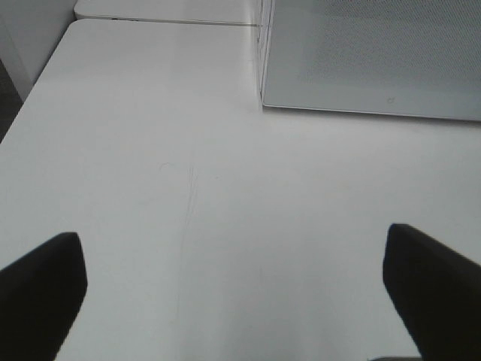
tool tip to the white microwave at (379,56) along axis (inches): 15
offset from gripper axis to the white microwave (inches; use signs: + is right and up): +7, +1
